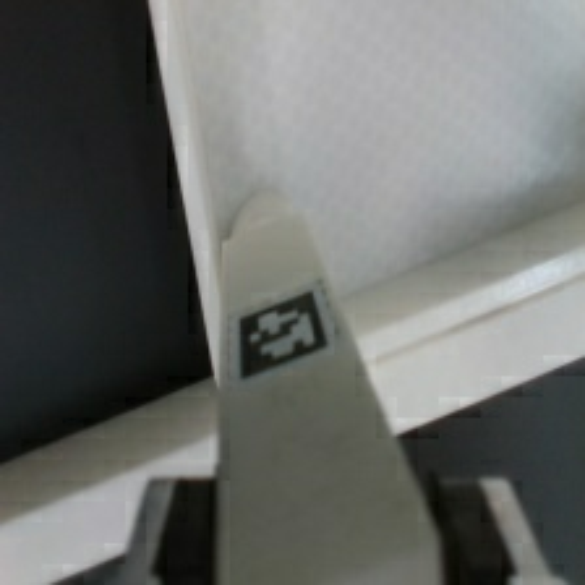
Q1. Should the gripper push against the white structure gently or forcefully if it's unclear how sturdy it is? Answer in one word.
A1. Gently

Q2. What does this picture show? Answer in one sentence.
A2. A pale gripper finger with a black-and-white square marker on it reaches over the corner of a white, frame-like object.

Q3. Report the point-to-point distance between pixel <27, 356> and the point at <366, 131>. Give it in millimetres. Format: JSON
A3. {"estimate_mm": 156}

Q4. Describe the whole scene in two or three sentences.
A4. A light-coloured gripper finger carrying a square black-and-white marker extends up from the bottom of the view. Behind it is a white structure with raised edges and a pale, faintly textured panel. The areas around the structure are dark, and the image is somewhat blurry.

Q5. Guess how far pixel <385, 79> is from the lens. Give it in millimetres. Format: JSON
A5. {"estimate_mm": 170}

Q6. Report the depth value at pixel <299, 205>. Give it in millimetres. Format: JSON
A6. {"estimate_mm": 177}

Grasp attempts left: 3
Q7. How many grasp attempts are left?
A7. 3 attempts

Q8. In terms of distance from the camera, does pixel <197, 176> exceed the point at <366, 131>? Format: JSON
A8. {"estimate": false}

